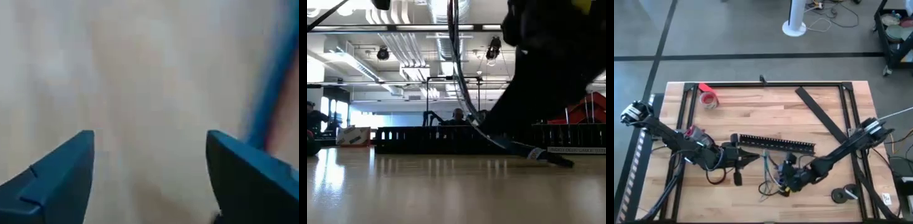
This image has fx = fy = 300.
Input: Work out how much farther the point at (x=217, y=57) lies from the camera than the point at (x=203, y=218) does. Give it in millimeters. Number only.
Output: 45
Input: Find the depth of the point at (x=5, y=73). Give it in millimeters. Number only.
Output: 170
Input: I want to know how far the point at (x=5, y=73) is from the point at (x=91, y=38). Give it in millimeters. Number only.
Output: 55
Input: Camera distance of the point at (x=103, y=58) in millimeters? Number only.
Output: 176
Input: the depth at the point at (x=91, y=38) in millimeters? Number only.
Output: 183
